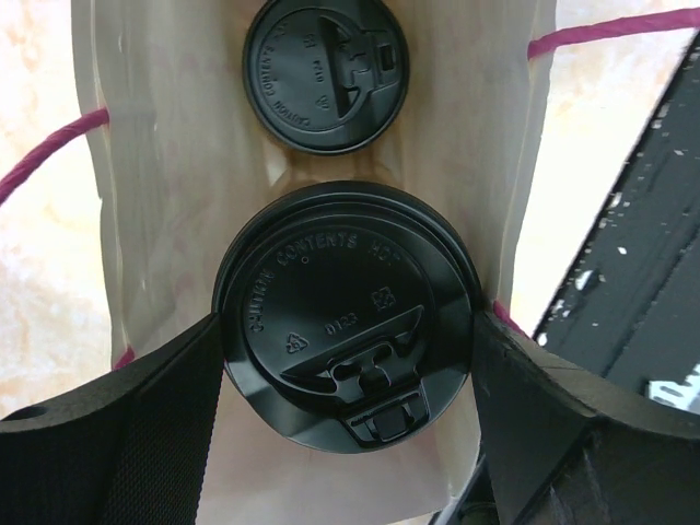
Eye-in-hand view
Relative to the camera, the spot at pixel [625, 421] sits at a depth of 66 millimetres.
The actual distance between the spot at pixel [625, 421] and the spot at pixel [58, 269] is close to 582 millimetres.
Out of the spot at pixel [58, 269] and the spot at pixel [548, 228], the one further from the camera is the spot at pixel [58, 269].
The spot at pixel [616, 187] has a depth from the camera of 351 millimetres.
Along the camera's viewing axis, the spot at pixel [32, 314] is 553 millimetres out.
Between the spot at pixel [10, 37] and the spot at pixel [597, 53], the one lying at greater depth is the spot at pixel [10, 37].
The spot at pixel [32, 314] lies at a distance from the spot at pixel [616, 187] of about 620 millimetres.
